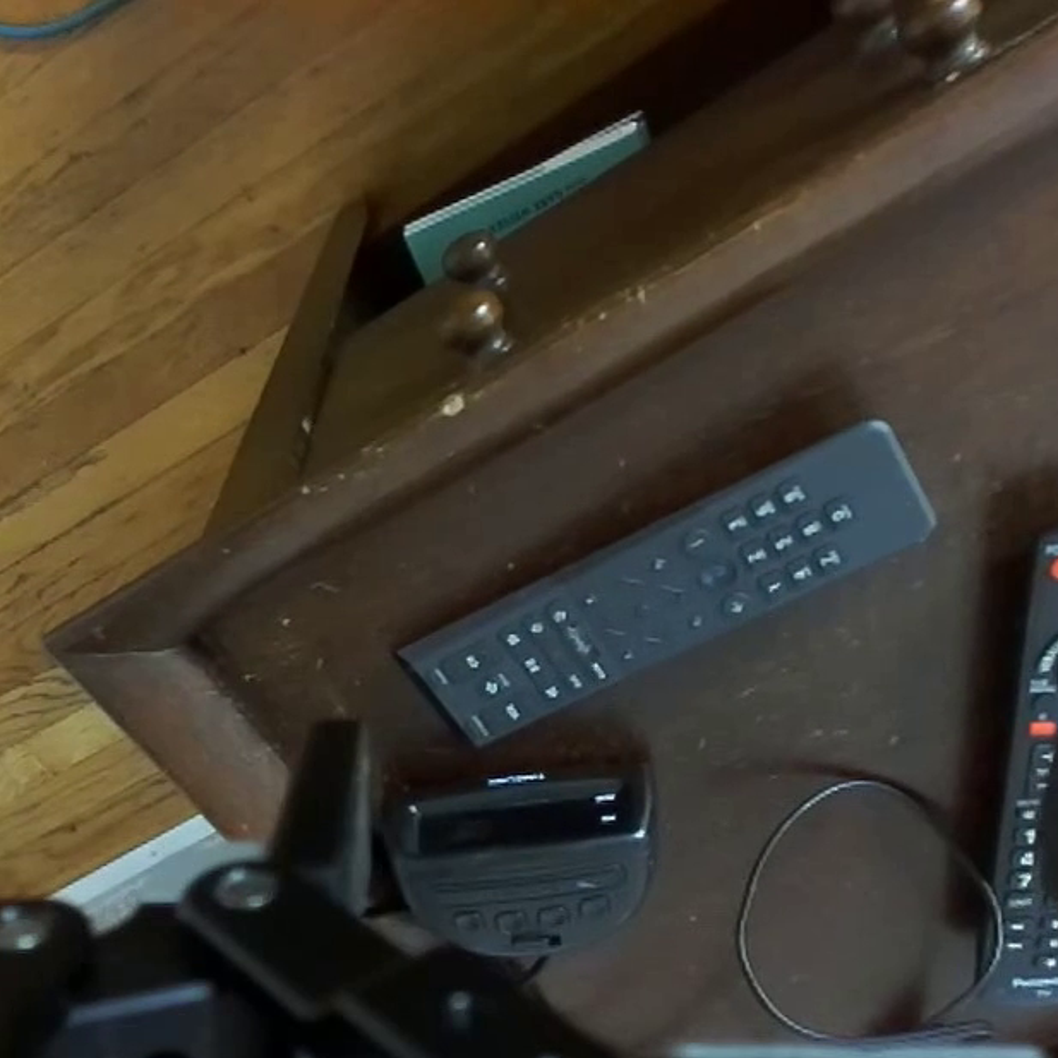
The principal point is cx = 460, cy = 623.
Query: Give me the signed offset of the small black clock from the camera along each of the axes x forward, y left, z up, in inches.
Result: (17.7, -1.0, -3.7)
Query: What is the position of the grey remote control expressed in the camera frame? Axes: x forward, y left, z up. Answer in inches.
Result: (15.8, -2.7, 0.5)
